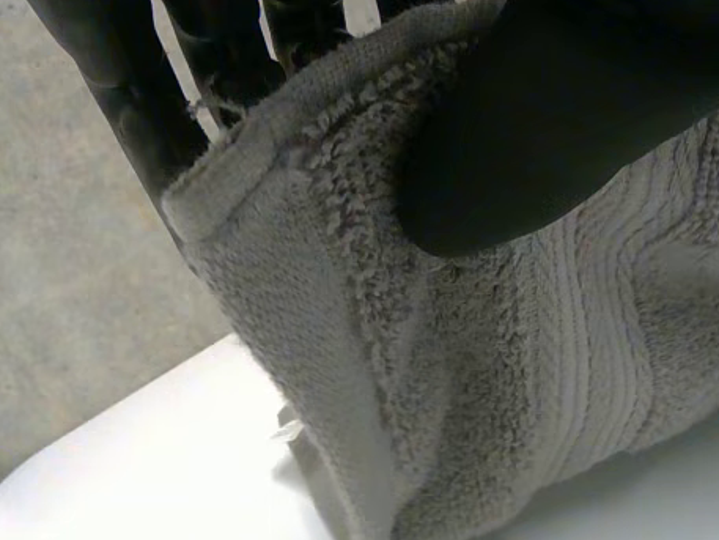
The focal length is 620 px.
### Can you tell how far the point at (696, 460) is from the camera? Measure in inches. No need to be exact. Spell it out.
Nine inches

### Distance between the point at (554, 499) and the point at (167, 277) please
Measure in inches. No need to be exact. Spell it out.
Eighteen inches

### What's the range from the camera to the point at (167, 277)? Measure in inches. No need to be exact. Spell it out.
Twenty-four inches

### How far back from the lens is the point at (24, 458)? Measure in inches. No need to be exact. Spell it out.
Twenty-four inches

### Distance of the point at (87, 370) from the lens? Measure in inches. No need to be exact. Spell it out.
Twenty-four inches

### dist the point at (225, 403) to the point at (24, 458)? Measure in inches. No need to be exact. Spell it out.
Ten inches

